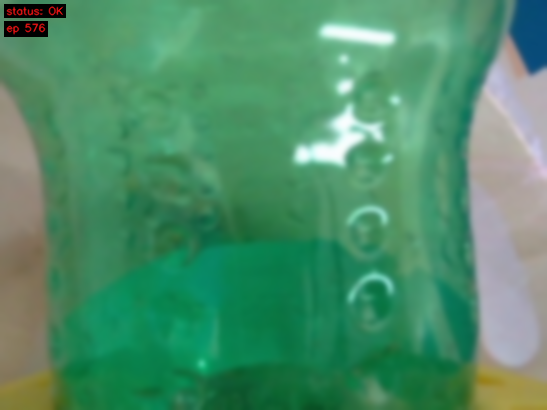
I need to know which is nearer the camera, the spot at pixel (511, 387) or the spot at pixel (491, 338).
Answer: the spot at pixel (511, 387)
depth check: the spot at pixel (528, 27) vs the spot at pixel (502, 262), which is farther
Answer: the spot at pixel (528, 27)
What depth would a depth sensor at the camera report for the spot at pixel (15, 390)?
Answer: 8 cm
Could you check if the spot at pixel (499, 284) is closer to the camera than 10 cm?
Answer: nope
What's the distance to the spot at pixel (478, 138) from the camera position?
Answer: 21 cm
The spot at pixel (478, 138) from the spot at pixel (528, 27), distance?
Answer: 50 cm
